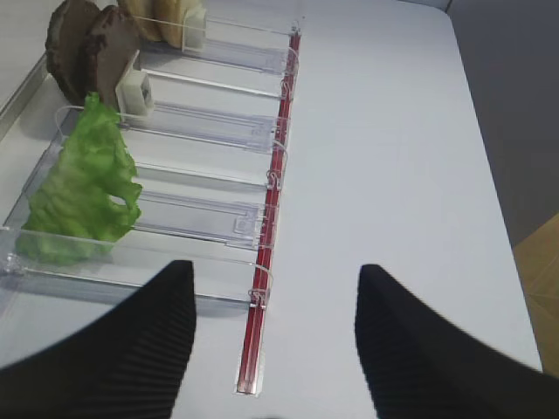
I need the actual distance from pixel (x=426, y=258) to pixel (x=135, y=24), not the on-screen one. 14.0 inches
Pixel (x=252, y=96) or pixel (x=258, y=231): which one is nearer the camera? pixel (x=258, y=231)
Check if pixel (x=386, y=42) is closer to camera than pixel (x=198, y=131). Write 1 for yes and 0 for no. 0
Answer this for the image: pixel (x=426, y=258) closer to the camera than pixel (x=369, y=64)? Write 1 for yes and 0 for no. 1
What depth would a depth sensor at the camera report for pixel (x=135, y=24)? 16.6 inches
